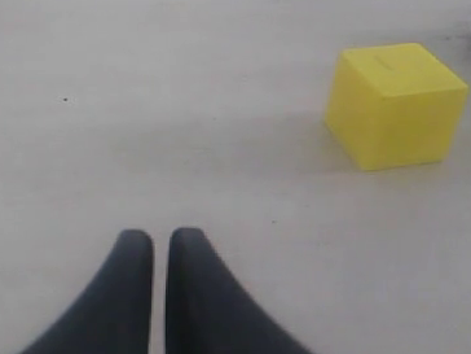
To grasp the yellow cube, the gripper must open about 9 cm.
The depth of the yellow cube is 40 cm.
